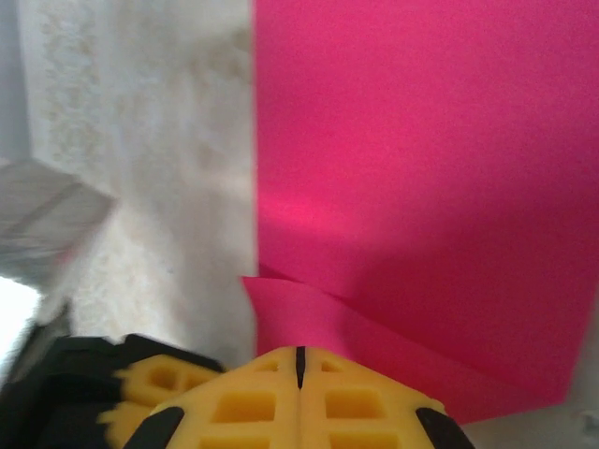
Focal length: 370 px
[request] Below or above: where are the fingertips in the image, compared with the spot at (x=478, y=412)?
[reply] above
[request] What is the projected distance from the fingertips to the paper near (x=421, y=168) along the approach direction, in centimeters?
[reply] 1.4 centimeters
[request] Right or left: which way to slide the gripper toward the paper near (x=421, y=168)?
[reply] right
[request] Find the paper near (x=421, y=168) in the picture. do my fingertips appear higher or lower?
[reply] lower
